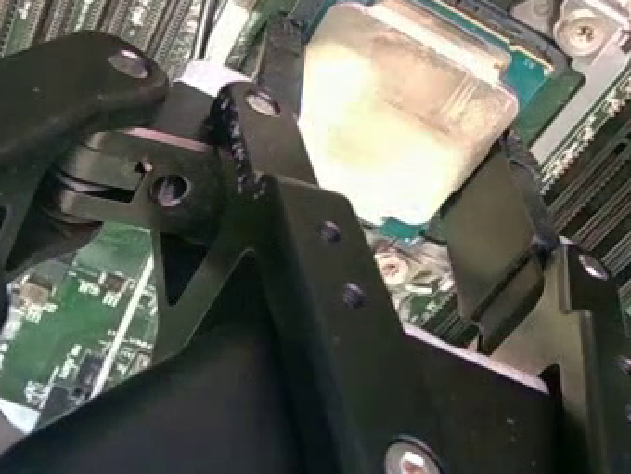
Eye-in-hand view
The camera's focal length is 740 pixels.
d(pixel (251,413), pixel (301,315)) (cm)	1.1
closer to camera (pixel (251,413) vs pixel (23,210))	pixel (251,413)
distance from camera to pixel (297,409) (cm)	7.1
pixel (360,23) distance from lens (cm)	13.1
